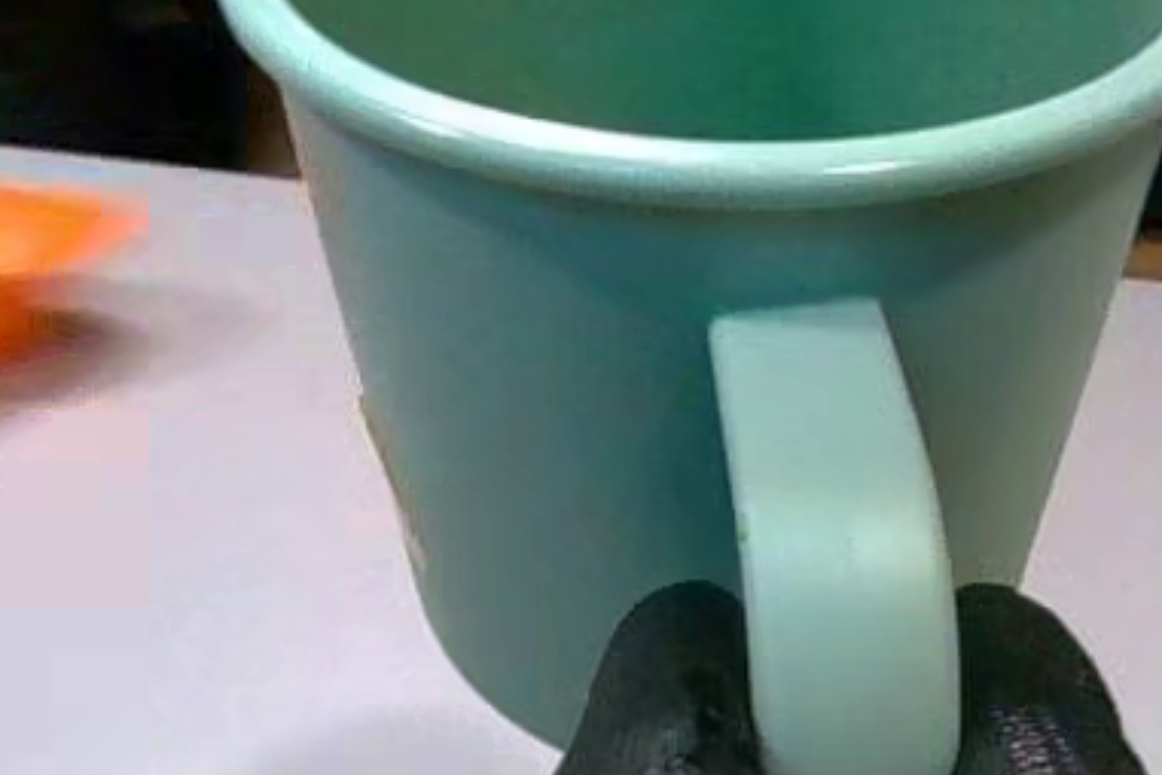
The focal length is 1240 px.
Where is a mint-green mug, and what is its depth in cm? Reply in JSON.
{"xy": [584, 239], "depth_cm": 8.3}
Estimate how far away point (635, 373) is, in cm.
9.2
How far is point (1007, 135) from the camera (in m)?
0.08
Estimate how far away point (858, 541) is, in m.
0.07
